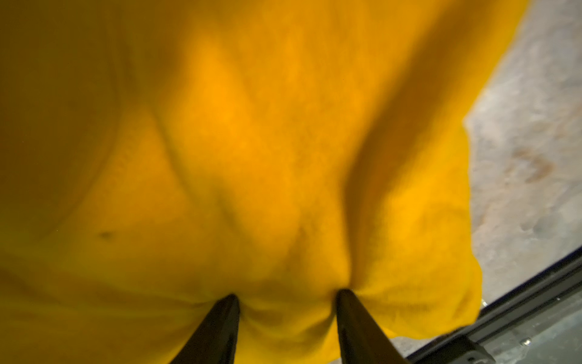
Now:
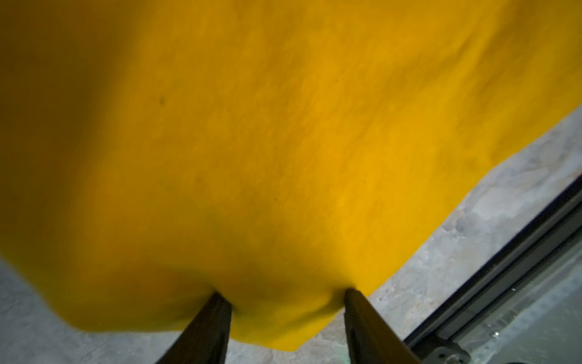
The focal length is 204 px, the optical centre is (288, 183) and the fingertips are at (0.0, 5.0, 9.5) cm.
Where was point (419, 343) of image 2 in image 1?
[449, 344]
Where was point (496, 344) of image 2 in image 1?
[520, 351]
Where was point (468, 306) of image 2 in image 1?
[508, 312]
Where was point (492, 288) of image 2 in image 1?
[538, 297]
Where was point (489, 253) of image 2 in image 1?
[552, 259]
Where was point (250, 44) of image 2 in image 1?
out of view
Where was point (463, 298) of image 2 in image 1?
[507, 304]
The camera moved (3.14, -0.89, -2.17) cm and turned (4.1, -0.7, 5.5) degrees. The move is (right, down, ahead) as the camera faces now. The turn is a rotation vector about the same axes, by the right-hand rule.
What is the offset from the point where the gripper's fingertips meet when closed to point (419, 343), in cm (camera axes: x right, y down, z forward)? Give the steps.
Same point in image 1: (449, 344)
Lens distortion: small
Without the rotation = (449, 344) rotated by (-4.1, 0.7, -5.5) degrees = (479, 353)
Disparity in x = 479 - 419 = 60 px
Pixels from centre = 479 - 288 = 191 px
Depth = (focal length * move right - pixels from centre * move ahead) / disparity = (204 * 3.14 - 191 * (-2.17)) / 60 = (640.56 - (-414.47)) / 60 = 1055.03 / 60 = 17.6 cm
Right of the camera: about 11.4 cm
Down from the camera: about 13.0 cm
From the fingertips = (right, down, depth) - fingertips = (11.4, 13.0, 17.6) - (0.0, 5.0, 9.5) = (11.4, 8.0, 8.1) cm
Between the fingers? no
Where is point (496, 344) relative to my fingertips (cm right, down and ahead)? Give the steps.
Same point in image 1: (520, 351)
Lens distortion: small
Without the rotation = (520, 351) rotated by (-4.1, 0.7, -5.5) degrees = (557, 354)
Disparity in x = 557 - 496 = 61 px
Pixels from centre = 557 - 288 = 269 px
Depth = (focal length * move right - pixels from centre * move ahead) / disparity = (204 * 3.14 - 269 * (-2.17)) / 61 = (640.56 - (-583.73)) / 61 = 1224.29 / 61 = 20.1 cm
Right of the camera: about 20.6 cm
Down from the camera: about 15.0 cm
From the fingertips = (right, down, depth) - fingertips = (20.6, 15.0, 20.1) - (0.0, 5.0, 9.5) = (20.6, 10.0, 10.6) cm
Between the fingers? no
